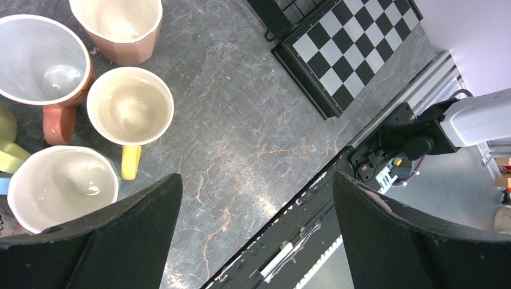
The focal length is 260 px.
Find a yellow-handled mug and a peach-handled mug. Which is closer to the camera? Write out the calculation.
Yellow-handled mug: pixel (130, 102), depth ≈ 34.7 cm
Peach-handled mug: pixel (47, 72), depth ≈ 31.0 cm
Compare the depths: 31.0 < 34.7
Answer: peach-handled mug
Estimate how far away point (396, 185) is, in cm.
54.2
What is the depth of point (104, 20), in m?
0.320
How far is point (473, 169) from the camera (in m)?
0.649
